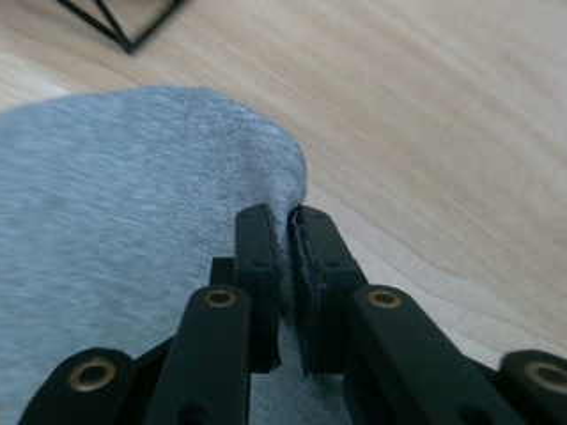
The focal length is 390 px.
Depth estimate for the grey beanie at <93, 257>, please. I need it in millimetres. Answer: 115mm
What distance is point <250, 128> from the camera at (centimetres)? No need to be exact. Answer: 13cm
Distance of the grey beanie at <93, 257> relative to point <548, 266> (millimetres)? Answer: 151mm
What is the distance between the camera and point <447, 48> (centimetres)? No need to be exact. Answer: 16cm
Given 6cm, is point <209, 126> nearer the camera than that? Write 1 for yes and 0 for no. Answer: 0
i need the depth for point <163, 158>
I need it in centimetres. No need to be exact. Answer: 14cm
